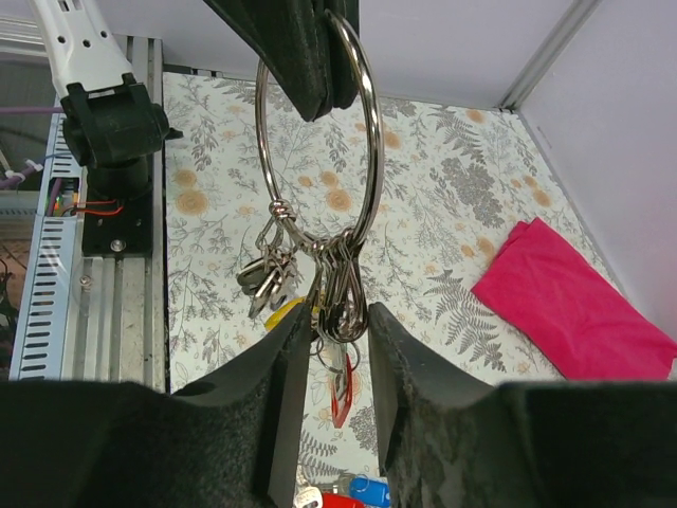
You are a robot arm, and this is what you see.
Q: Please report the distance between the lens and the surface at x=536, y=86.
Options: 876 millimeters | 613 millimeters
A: 876 millimeters
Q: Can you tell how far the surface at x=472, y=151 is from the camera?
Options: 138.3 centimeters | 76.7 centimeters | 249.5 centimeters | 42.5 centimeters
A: 76.7 centimeters
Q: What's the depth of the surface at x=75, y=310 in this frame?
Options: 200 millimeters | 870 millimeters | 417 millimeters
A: 417 millimeters
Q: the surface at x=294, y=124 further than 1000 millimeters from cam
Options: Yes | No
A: No
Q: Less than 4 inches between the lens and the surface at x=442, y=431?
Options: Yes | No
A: Yes
